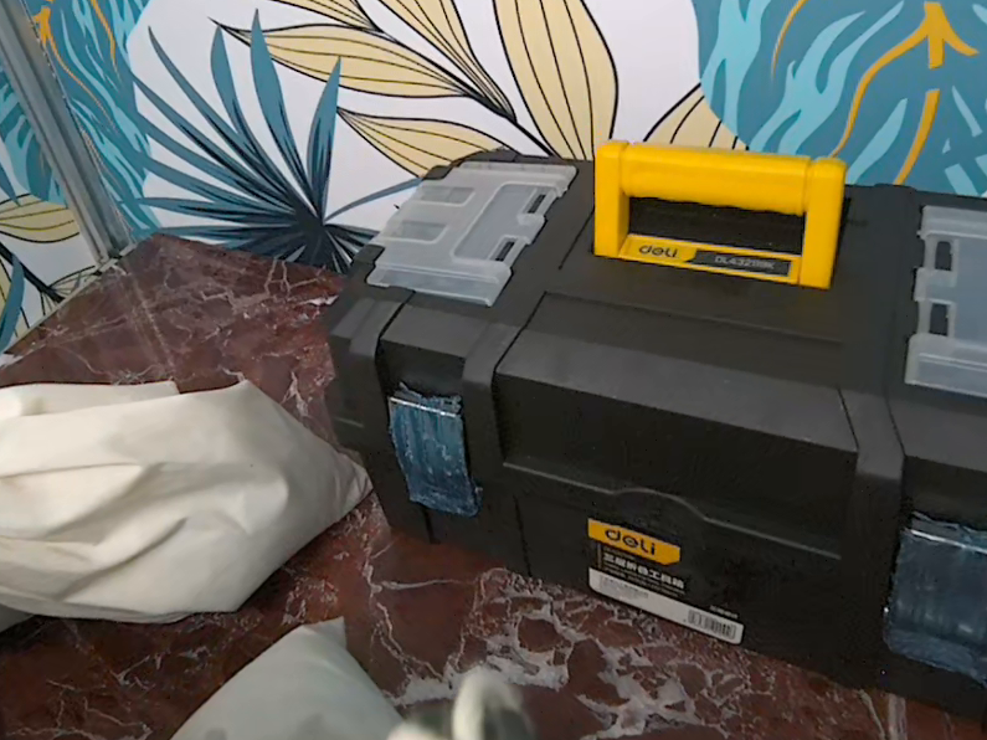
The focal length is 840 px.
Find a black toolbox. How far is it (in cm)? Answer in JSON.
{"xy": [774, 446], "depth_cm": 36.6}
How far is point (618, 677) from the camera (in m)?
0.467
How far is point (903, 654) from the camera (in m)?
0.382
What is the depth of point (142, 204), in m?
0.914
